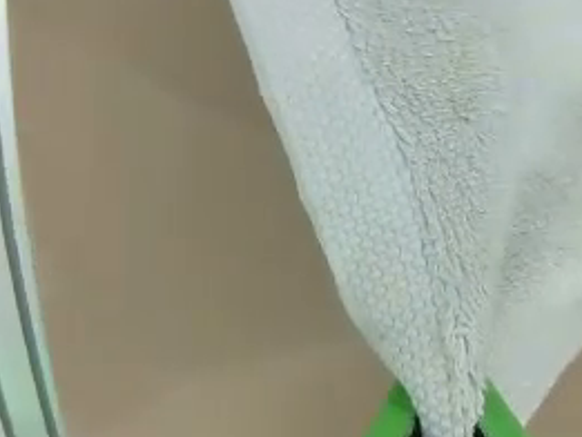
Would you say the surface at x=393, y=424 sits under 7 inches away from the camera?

yes

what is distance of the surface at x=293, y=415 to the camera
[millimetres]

284 millimetres

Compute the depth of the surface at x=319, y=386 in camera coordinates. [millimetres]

279 millimetres

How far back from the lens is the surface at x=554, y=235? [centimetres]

22.8 centimetres

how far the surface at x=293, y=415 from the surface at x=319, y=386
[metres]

0.016 metres

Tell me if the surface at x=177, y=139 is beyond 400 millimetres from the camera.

no

